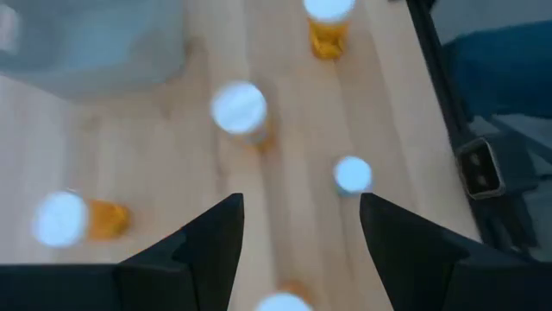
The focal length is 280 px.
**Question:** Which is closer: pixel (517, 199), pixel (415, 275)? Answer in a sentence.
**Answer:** Between pixel (415, 275) and pixel (517, 199), the nearer to the camera turns out to be pixel (415, 275).

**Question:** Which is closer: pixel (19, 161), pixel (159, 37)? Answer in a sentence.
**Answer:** Between pixel (159, 37) and pixel (19, 161), the nearer to the camera turns out to be pixel (159, 37).

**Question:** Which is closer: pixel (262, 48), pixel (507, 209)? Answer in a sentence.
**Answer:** Between pixel (507, 209) and pixel (262, 48), the nearer to the camera turns out to be pixel (507, 209).

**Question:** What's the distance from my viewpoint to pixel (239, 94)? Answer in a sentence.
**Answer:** The z-distance from the camera to pixel (239, 94) is 23.7 cm.

